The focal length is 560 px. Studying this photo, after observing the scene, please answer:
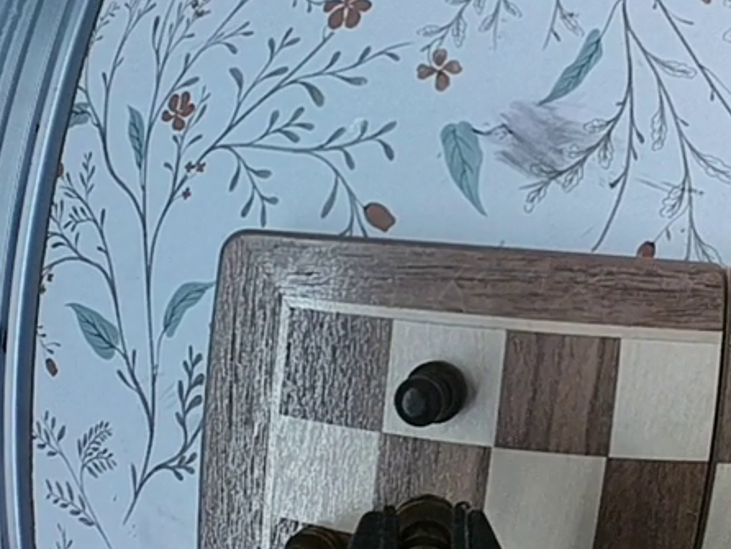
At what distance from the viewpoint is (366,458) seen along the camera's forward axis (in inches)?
5.73

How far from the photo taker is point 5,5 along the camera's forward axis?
26.0 cm

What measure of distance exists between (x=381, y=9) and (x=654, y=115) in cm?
10.4

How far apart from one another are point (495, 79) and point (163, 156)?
129 millimetres

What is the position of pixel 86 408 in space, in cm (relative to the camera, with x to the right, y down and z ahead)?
(-11.5, 5.5, 20.6)

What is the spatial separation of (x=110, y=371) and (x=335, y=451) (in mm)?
108

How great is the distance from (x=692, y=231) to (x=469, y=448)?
0.093 m

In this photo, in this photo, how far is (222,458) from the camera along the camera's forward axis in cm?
15.9

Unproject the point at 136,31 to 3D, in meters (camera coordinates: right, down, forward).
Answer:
(-0.105, -0.107, 0.223)

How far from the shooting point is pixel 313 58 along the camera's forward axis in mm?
193

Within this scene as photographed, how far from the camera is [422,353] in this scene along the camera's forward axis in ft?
0.473

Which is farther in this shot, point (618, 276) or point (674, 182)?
point (674, 182)

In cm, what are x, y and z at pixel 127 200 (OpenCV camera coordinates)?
(-9.6, -2.9, 21.0)

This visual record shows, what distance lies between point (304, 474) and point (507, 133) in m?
0.120

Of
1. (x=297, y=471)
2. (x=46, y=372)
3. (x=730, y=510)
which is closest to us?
(x=730, y=510)

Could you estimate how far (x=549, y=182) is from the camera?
6.46 inches

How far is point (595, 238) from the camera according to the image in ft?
0.519

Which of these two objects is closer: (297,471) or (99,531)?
(297,471)

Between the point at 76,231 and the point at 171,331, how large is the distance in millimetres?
68

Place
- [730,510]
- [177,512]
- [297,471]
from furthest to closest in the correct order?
[177,512] > [297,471] > [730,510]

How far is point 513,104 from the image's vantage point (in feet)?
0.558

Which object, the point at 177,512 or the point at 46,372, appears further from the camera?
the point at 46,372

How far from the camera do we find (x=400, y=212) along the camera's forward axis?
0.177 metres
